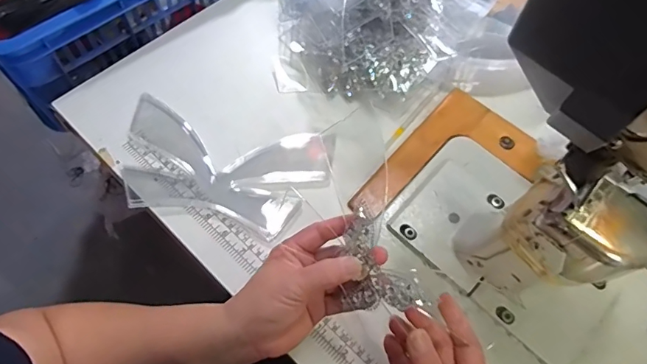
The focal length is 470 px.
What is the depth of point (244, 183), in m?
0.494
